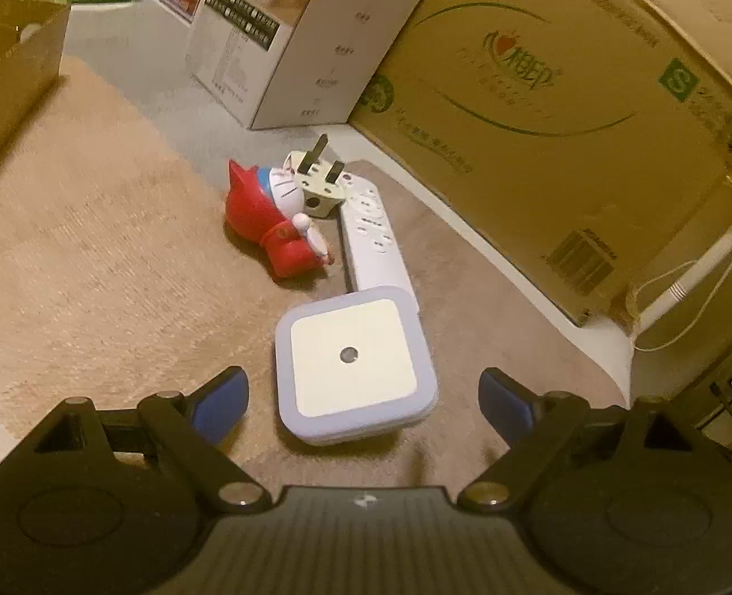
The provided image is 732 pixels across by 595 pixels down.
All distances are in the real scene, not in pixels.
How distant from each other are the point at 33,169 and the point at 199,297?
134mm

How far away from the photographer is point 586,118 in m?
0.293

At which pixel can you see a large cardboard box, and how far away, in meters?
[574, 99], 0.291 meters

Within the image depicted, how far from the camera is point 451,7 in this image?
0.306 m

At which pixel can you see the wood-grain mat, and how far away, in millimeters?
(94, 263), 174 millimeters

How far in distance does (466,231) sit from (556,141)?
11.8 centimetres

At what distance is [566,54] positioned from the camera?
0.907ft

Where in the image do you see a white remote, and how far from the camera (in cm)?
(376, 246), 26.8 cm

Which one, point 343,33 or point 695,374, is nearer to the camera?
point 343,33

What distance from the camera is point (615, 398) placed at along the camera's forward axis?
331 millimetres

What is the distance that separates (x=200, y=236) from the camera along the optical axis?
22.1cm

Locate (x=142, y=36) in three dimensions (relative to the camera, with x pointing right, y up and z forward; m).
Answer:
(-0.234, 0.266, 0.329)

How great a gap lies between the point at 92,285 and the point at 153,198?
0.073 m

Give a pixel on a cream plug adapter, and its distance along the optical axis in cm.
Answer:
(320, 181), 27.9 cm

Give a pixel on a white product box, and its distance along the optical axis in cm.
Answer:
(308, 37), 26.9 cm

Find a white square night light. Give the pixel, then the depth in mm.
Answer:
(354, 364), 170 mm

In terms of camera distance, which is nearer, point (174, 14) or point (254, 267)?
point (254, 267)

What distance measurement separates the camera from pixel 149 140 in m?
0.246

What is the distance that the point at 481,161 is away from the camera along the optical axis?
1.180 ft

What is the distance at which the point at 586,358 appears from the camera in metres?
0.349

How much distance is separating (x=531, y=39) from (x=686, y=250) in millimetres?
670

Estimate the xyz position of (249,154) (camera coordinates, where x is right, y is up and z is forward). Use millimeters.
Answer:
(-87, 105, 292)

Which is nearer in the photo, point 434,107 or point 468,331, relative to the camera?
point 468,331
